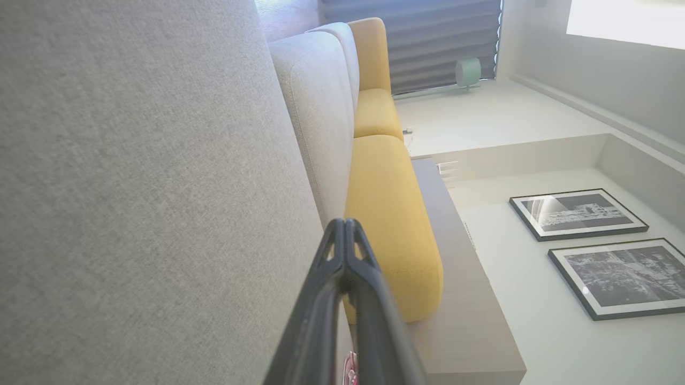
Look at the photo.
the surface at x=524, y=28 camera distance: 3.0 meters
viewer distance to the surface at x=70, y=206: 0.1 meters
the surface at x=549, y=174 camera range: 2.0 meters
the surface at x=352, y=71 distance from lens: 1.9 meters
farther one between the surface at x=146, y=56 and the surface at x=453, y=216: the surface at x=453, y=216
the surface at x=352, y=71 distance from the surface at x=549, y=174: 1.7 meters
